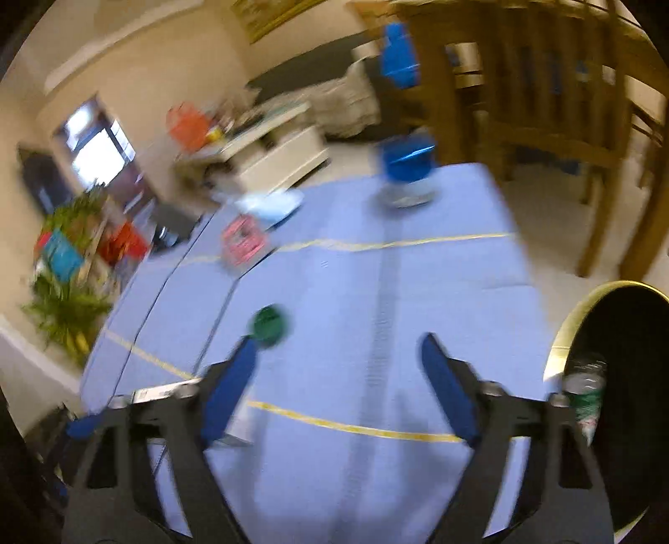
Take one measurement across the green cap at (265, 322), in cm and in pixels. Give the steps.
Actual size ≈ 2.9 cm
Opposite edges: (255, 313), (283, 338)
Size in the image = √((283 − 255)² + (338 − 313)²) = 38 px
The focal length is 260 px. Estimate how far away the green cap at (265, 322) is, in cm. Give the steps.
Distance = focal length × actual size / size in the image = 260 × 2.9 / 38 = 19.8 cm
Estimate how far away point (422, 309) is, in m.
0.168
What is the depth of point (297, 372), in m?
0.166
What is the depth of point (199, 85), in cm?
237.7
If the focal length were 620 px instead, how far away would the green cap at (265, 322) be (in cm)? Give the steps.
Distance = focal length × actual size / size in the image = 620 × 2.9 / 38 = 47.3 cm
